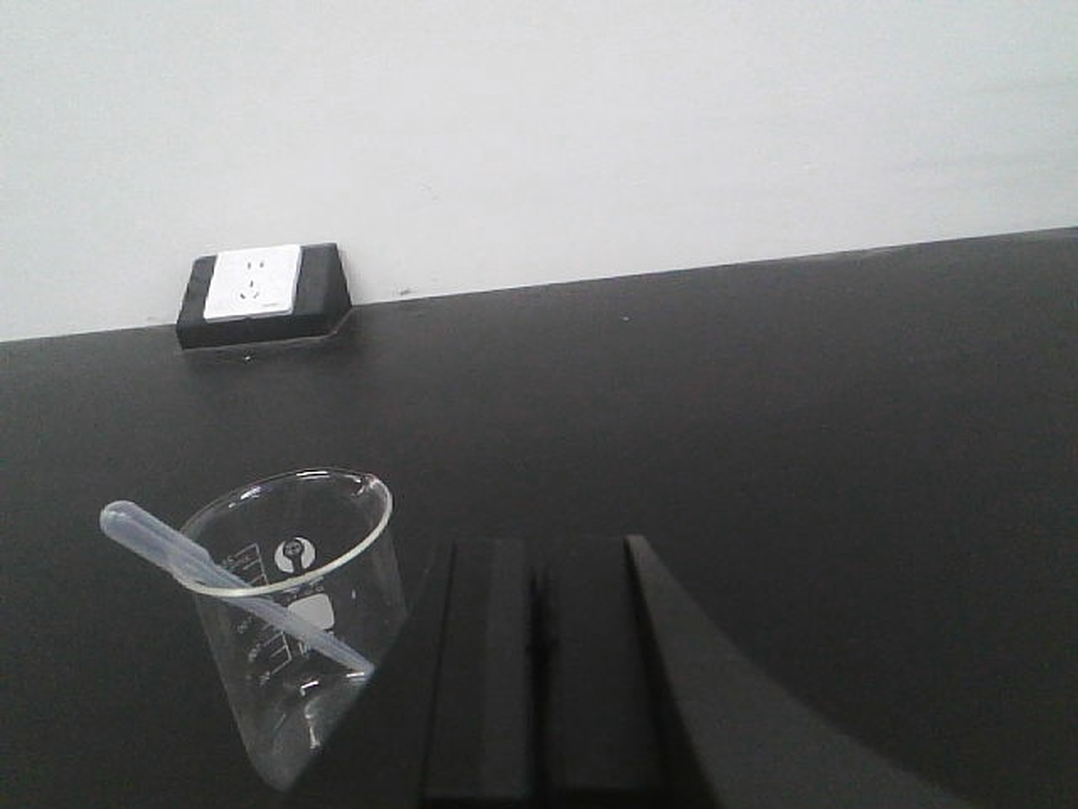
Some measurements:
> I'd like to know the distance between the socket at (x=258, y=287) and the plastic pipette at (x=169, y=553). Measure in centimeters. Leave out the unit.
56.8
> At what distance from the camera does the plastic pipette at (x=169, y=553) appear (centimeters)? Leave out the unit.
26.3
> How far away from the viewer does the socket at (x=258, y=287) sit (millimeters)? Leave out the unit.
793
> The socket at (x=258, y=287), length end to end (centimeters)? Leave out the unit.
15.2
